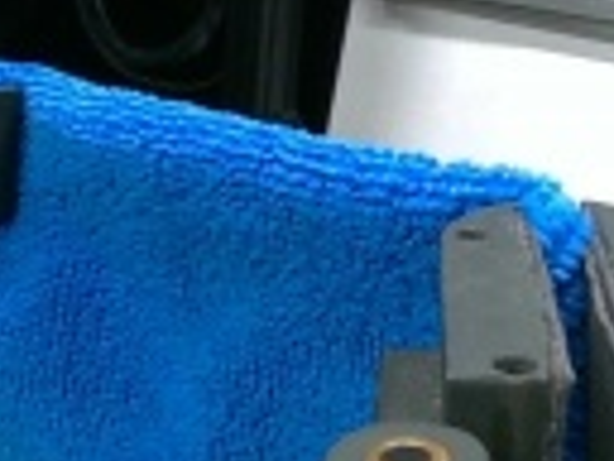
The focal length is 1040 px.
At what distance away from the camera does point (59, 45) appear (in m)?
1.506

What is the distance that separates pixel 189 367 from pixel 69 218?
0.112ft

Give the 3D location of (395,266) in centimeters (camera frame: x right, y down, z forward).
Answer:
(1.2, 0.5, 13.4)

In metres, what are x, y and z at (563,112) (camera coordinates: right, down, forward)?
(0.379, -0.172, 1.491)

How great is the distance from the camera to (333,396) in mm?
149

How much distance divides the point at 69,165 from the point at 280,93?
54.87 inches

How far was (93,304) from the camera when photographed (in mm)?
182

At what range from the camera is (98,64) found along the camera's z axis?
5.076ft

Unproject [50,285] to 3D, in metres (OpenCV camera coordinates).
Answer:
(-0.043, 0.009, 0.187)

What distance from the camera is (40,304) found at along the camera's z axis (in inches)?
7.39

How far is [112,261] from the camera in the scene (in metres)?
0.178

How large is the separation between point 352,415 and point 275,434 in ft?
0.065

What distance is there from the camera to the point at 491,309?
3.40 inches

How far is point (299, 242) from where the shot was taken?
0.486 feet

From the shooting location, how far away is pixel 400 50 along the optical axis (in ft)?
5.606
